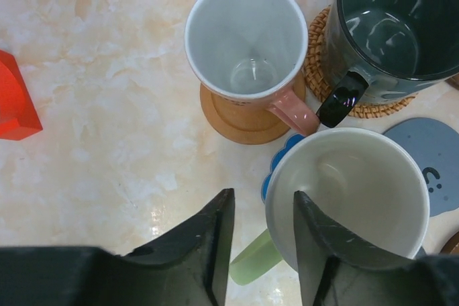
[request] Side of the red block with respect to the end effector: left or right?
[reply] left
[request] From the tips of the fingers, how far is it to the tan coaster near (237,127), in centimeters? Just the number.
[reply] 11.1
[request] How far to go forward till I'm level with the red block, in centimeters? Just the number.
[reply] 12.6
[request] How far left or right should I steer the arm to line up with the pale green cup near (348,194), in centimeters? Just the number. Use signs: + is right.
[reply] +5.5
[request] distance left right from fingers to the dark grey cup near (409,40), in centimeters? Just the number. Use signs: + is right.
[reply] +11.9
